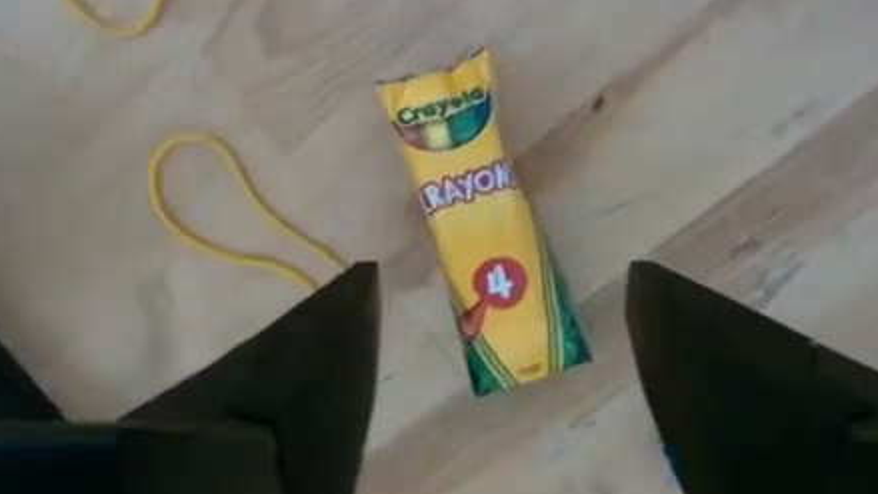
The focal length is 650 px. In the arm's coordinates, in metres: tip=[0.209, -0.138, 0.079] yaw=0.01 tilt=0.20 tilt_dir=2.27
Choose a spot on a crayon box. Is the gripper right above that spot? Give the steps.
Crayon box: at (479, 223)
Spot straight below the gripper: (512, 192)
Error right in the picture ≈ -0.009 m
Error up in the picture ≈ -0.009 m
Picture right, in the arm's axes = (cos(yaw), sin(yaw)) = (cos(0.01), sin(0.01)) = (1.000, 0.010)
Picture up, in the arm's axes = (-sin(yaw), cos(yaw)) = (-0.010, 1.000)
Move = error right × picture right + error up × picture up = -0.009 × (1.000, 0.010) + (-0.009) × (-0.010, 1.000) = (-0.009, -0.009) m
Target = tip + move = (0.209, -0.138) + (-0.009, -0.009) = (0.200, -0.147) m
Length of the move = √((-0.009)² + (-0.009)²) = 0.013 m
Lined up (within 0.02 m)? 0.013 < 0.02, so yes
